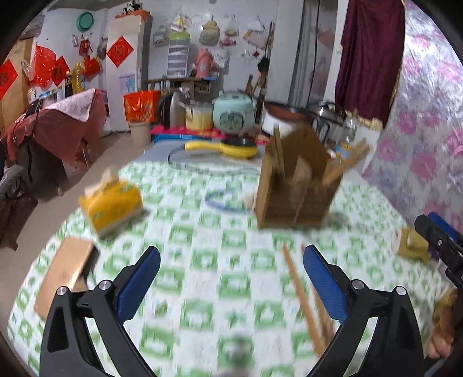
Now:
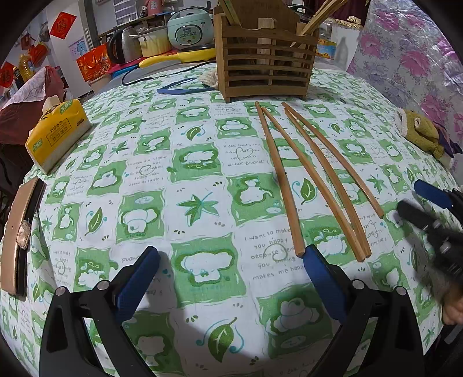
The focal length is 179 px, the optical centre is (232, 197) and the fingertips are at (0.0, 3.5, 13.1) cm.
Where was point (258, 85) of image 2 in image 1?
[286, 220]
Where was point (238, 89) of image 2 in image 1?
[270, 221]
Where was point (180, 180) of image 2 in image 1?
[224, 299]
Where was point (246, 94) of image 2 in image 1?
[275, 225]
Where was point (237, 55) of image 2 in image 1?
[276, 197]
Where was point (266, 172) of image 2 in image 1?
[278, 302]
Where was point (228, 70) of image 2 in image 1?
[267, 206]
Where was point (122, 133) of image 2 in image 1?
[177, 239]
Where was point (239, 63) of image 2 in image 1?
[276, 202]
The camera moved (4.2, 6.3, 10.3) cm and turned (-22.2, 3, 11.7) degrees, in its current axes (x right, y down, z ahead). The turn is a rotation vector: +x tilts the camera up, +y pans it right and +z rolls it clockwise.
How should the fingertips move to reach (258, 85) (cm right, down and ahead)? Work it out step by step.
Match in image 1: (286, 220)
Lens distortion: too large to triangulate
Depth: about 22.3 cm
Right of the camera: about 3.9 cm
Down from the camera: about -16.4 cm
From the fingertips = (right, down, depth) - fingertips = (3.9, -16.4, 22.3) - (0.0, 3.5, 13.1) = (3.9, -19.9, 9.2) cm
Would closing now pinch that exact spot? no
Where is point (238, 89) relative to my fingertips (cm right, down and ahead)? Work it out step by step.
Match in image 1: (270, 221)
Lens distortion: too large to triangulate
Depth: about 22.2 cm
Right of the camera: about 0.9 cm
Down from the camera: about -15.5 cm
From the fingertips = (right, down, depth) - fingertips = (0.9, -15.5, 22.2) - (0.0, 3.5, 13.1) = (0.9, -19.0, 9.1) cm
Would closing now pinch that exact spot? no
